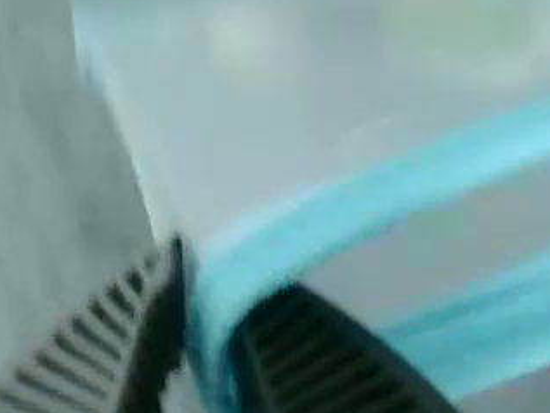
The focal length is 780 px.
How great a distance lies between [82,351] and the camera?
0.103 m

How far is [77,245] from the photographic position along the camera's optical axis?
0.902 ft

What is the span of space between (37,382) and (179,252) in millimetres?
36

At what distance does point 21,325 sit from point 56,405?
0.630ft

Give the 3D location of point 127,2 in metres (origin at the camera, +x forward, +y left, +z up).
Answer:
(0.276, 0.053, 0.073)

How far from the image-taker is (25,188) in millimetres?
277

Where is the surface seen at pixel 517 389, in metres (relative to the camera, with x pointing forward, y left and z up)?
(0.264, -0.080, -0.060)

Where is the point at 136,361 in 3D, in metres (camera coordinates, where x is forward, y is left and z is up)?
(0.102, 0.018, -0.020)

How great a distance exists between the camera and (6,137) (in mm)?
278

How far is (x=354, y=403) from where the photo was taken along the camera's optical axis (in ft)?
0.311

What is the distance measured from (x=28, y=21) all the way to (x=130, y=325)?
0.670 feet

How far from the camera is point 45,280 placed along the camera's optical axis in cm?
27.5

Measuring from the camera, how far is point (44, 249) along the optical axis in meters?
0.276

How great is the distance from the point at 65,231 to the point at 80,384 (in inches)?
7.32

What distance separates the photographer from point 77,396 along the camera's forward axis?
0.312ft

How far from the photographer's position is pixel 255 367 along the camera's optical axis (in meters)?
0.104
